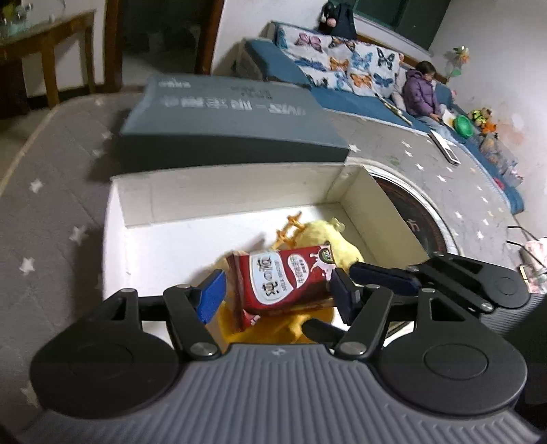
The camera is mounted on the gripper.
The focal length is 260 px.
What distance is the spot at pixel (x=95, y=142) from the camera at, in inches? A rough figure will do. Close to 12 in.
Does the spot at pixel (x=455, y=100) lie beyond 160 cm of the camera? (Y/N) Y
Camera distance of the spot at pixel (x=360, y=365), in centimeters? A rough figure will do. Somewhere near 5 cm.
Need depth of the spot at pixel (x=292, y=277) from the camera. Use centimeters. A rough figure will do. It's 16 cm away.
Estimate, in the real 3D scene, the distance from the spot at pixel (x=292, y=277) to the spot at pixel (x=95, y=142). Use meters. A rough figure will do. Straight line: 0.35 m.
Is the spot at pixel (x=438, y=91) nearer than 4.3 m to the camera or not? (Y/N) Y
